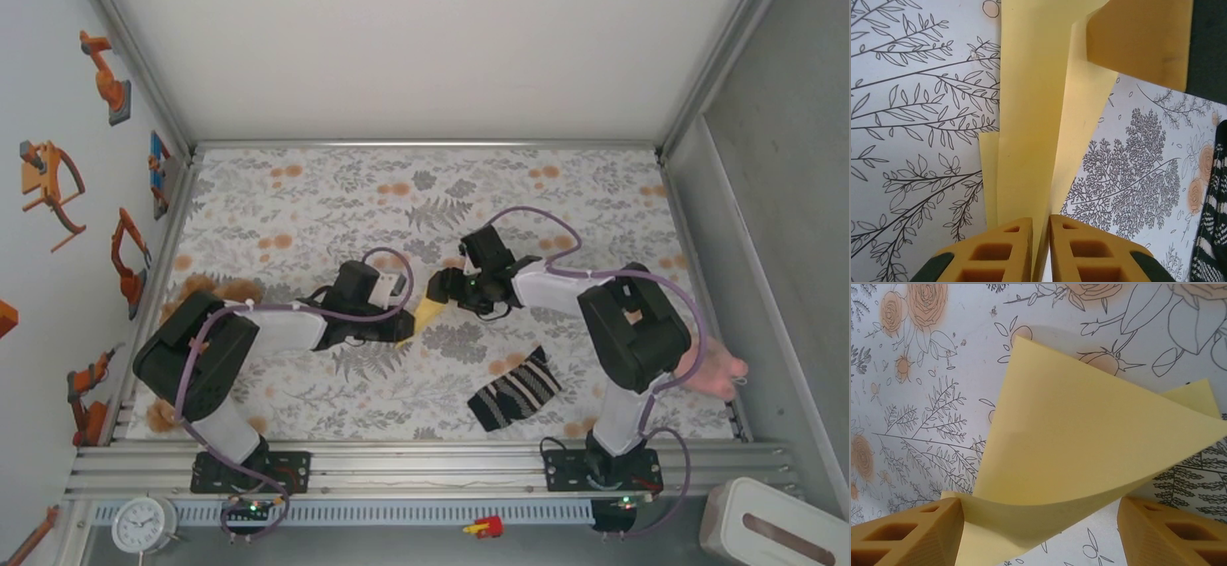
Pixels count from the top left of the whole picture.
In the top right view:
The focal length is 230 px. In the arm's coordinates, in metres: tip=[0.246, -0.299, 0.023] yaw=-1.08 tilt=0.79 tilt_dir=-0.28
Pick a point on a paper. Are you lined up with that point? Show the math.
Paper: at (1027, 147)
Going straight down, the gripper lands at: (1033, 223)
Error right in the image: about 0.000 m
Error up in the image: about 0.034 m
Image right, in the arm's axes = (cos(yaw), sin(yaw)) = (cos(-1.08), sin(-1.08)) = (0.471, -0.882)
Image up, in the arm's axes = (-sin(yaw), cos(yaw)) = (0.882, 0.471)
Move = error right * image right + error up * image up = 0.000 * (0.471, -0.882) + 0.034 * (0.882, 0.471) = (0.030, 0.016) m
Target = tip + move = (0.246, -0.299) + (0.030, 0.016) = (0.276, -0.283) m
Length of the move = sqrt(0.030^2 + 0.016^2) = 0.034 m
Lined up (within 0.02 m)? 0.034 >= 0.02, so no
